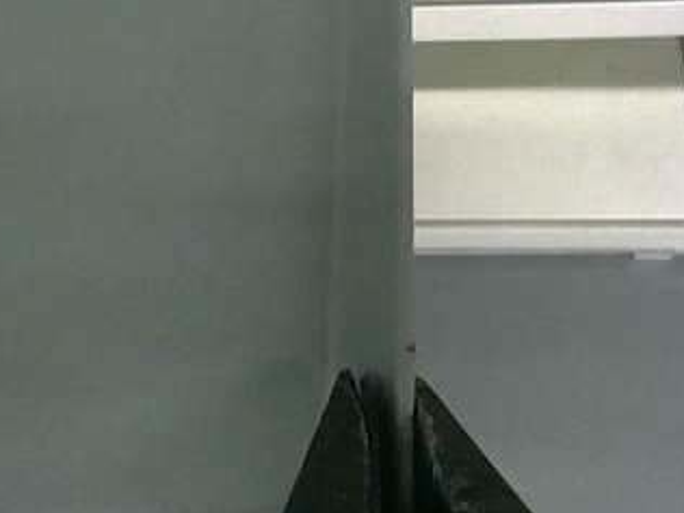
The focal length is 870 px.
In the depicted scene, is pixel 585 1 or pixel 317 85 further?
pixel 585 1

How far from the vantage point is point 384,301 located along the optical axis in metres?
0.105

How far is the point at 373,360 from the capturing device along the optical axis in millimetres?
100

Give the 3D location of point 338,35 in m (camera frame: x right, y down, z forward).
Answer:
(-0.001, -0.033, 0.126)

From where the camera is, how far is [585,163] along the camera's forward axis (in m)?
0.800

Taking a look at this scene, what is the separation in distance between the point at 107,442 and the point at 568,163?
2.435ft

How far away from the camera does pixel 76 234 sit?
11.5cm

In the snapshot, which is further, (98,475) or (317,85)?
(317,85)

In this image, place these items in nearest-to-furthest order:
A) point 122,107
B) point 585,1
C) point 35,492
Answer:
point 35,492 < point 122,107 < point 585,1

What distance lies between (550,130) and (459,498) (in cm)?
76.7

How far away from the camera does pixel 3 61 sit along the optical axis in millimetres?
125

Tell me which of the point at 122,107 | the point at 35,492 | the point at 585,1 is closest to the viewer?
the point at 35,492

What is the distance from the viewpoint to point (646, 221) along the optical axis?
0.783m

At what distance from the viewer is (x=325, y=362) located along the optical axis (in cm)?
10.9

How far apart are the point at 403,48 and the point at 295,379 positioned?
49 mm

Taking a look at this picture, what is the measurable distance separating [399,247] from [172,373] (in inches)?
1.28

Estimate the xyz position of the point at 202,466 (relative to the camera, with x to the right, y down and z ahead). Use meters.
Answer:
(-0.017, 0.025, 0.103)

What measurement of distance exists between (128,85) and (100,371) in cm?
4.3

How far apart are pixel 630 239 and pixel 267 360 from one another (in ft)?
2.453

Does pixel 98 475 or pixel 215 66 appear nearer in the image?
pixel 98 475

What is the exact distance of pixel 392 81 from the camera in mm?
122

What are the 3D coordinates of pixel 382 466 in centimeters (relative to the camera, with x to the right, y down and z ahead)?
(0.4, 2.1, 8.9)

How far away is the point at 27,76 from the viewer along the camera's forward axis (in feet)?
0.406
